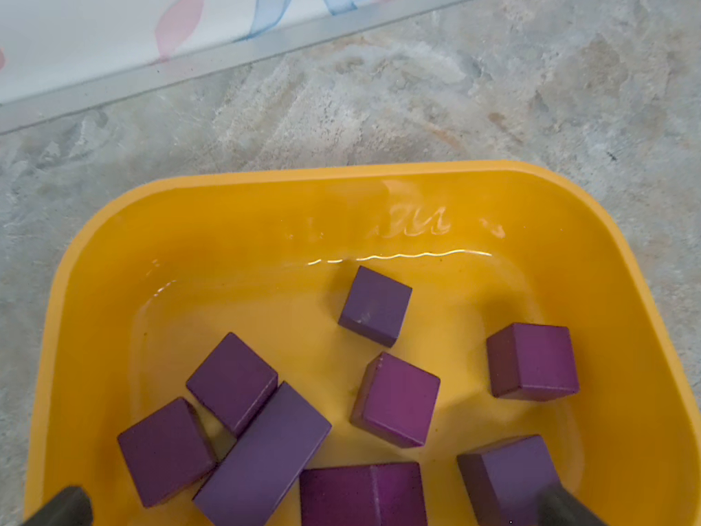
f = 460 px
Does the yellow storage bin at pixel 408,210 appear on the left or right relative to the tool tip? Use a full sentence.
From the hand's current position, the yellow storage bin at pixel 408,210 is to the right.
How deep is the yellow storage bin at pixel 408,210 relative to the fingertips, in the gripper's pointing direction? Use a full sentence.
The approach depth from the fingertips to the yellow storage bin at pixel 408,210 is about 15.1 cm.
